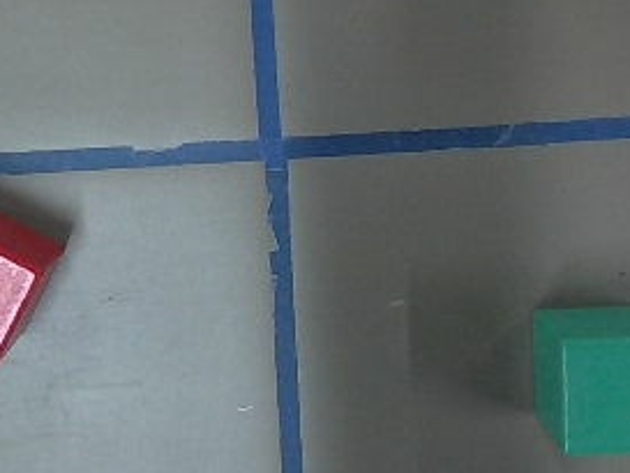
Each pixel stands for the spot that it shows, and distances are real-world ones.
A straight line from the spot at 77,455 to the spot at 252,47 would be 205 mm long.
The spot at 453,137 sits 480 mm from the camera.
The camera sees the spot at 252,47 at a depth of 469 mm.
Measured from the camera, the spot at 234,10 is 465 mm away.
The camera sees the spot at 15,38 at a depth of 463 mm.
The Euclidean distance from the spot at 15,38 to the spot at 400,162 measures 181 mm.
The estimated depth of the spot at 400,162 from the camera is 482 mm.
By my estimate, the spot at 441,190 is 485 mm from the camera.
